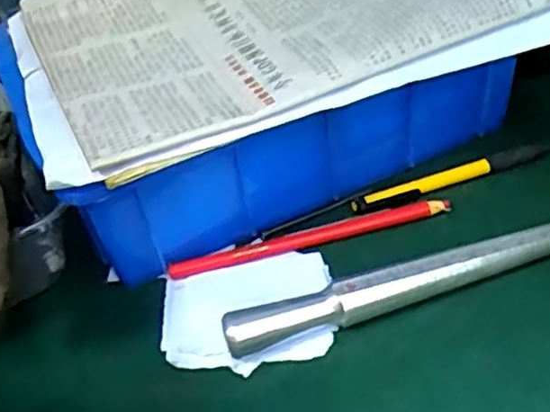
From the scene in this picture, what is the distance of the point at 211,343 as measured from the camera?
343 mm

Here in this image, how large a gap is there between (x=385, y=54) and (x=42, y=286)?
0.233m

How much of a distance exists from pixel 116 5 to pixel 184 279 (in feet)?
0.578

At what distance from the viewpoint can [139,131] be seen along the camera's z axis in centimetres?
31.5

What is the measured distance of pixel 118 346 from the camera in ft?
1.174

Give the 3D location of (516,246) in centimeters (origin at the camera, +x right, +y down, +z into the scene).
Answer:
(12.7, 2.1, 35.1)

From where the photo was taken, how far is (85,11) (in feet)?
1.367

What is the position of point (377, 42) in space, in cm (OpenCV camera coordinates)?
(5.3, -8.4, 34.6)

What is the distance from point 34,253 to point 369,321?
0.203 m

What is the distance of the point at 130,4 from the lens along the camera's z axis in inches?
16.48

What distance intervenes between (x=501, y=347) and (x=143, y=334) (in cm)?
18.4

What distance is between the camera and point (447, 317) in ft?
1.120

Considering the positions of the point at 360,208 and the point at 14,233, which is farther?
the point at 360,208

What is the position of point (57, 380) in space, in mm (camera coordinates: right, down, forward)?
(-111, 89, 348)

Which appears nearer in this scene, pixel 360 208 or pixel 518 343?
pixel 518 343

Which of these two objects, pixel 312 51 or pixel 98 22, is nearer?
pixel 312 51

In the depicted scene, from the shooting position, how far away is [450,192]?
40.3 centimetres

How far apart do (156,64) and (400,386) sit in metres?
0.213

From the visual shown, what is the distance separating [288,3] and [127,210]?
154mm

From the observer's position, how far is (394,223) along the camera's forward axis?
389 millimetres

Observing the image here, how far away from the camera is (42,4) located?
1.380ft
